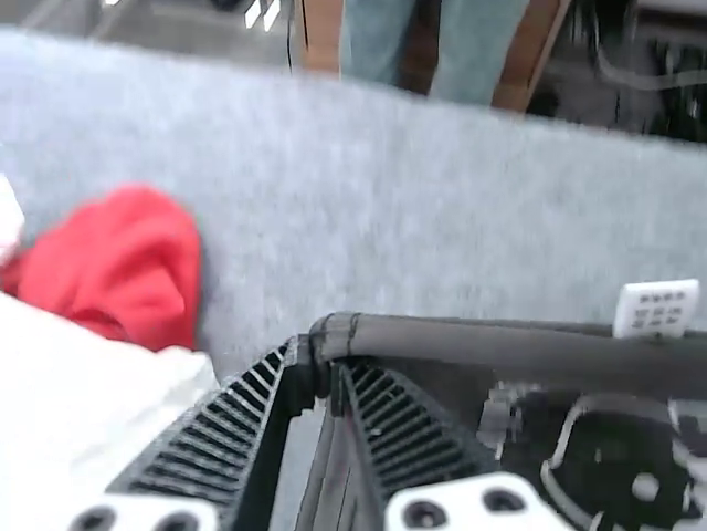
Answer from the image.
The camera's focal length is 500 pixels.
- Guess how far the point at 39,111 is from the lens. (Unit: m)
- 0.357 m from the camera.
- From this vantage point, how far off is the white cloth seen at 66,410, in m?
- The camera is 0.189 m from the white cloth seen at 66,410.
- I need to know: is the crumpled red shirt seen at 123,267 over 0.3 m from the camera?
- No
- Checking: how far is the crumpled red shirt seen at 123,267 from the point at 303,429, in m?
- 0.120 m or so.
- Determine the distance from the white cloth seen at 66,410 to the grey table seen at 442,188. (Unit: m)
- They're about 0.234 m apart.
